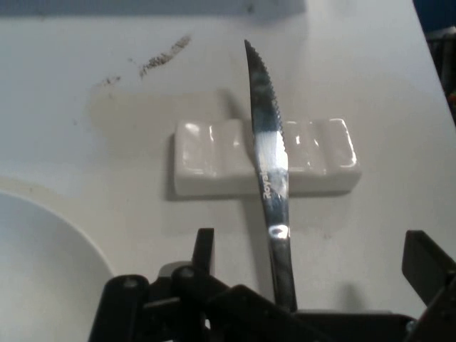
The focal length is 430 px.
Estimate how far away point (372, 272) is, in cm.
23.2
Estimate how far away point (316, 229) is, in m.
0.240
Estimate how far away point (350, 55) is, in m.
0.301
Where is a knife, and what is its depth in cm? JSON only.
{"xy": [271, 172], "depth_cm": 22.7}
